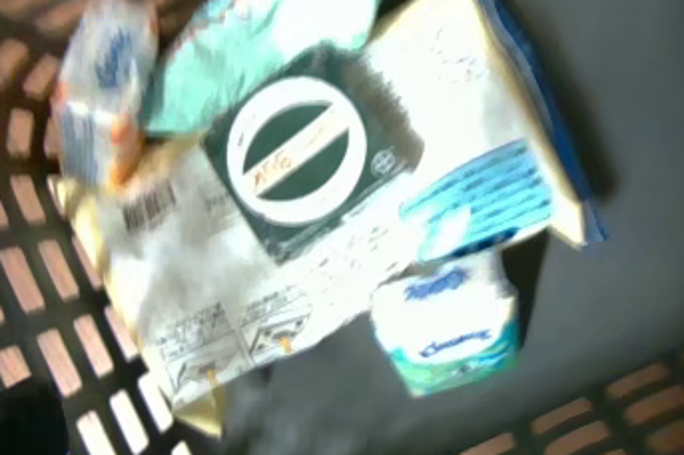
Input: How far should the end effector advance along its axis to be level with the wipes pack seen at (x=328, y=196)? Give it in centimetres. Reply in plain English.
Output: In the pointing direction, the distance still to close between the jaws and the wipes pack seen at (x=328, y=196) is 15.3 cm.
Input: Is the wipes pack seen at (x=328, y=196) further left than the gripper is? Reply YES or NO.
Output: YES
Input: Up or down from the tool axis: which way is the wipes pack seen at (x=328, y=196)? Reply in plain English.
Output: To aim directly at the wipes pack seen at (x=328, y=196), the end effector must shift, in its own frame, down.
